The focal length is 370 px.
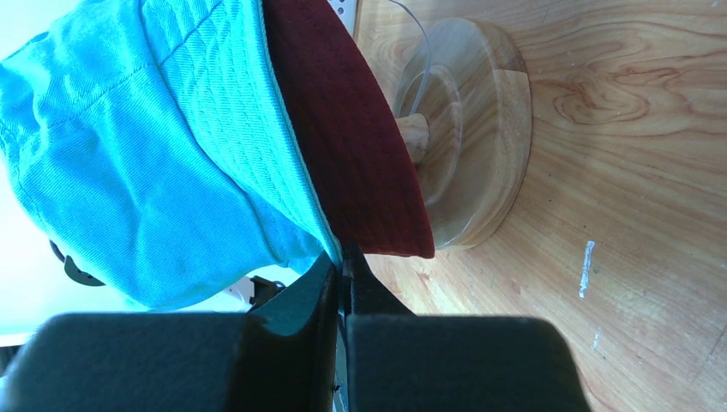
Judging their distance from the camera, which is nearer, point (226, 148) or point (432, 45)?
point (226, 148)

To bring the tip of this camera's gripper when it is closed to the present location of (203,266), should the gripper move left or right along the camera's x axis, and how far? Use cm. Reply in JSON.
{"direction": "left", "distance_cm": 6.1}

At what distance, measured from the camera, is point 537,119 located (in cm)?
18.7

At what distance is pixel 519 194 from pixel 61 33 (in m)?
0.219

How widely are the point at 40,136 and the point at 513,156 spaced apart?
20.8 cm

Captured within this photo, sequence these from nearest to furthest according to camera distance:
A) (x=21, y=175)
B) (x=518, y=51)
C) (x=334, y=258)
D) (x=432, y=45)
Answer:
1. (x=334, y=258)
2. (x=21, y=175)
3. (x=518, y=51)
4. (x=432, y=45)

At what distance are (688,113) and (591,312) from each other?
0.278ft

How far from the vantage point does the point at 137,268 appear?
15.7cm

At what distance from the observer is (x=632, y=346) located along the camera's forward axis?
14.0 centimetres

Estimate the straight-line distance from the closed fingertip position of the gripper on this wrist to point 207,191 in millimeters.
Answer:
62

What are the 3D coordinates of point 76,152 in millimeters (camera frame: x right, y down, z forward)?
(-110, -20, 142)

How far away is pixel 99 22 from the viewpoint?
0.446ft

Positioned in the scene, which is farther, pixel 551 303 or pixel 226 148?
pixel 551 303

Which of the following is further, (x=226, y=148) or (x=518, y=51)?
(x=518, y=51)

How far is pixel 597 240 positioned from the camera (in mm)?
154

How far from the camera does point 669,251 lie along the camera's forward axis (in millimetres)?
128

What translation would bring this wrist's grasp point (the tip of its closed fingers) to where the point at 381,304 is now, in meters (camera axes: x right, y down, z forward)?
(0.011, 0.004, -0.064)

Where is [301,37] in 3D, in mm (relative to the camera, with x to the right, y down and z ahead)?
(-19, -55, 121)

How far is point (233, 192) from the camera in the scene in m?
0.150

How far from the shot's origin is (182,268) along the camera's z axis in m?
0.158

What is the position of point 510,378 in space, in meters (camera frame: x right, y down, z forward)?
(0.013, 0.015, 0.031)

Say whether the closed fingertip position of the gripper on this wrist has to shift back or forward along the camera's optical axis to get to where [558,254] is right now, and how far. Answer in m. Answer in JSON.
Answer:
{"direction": "forward", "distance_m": 0.025}

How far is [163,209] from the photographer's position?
0.498 feet

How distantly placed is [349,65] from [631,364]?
0.154 meters

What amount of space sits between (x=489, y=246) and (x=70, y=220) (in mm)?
211

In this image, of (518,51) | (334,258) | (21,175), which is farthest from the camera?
(518,51)

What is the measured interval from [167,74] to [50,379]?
0.129 metres
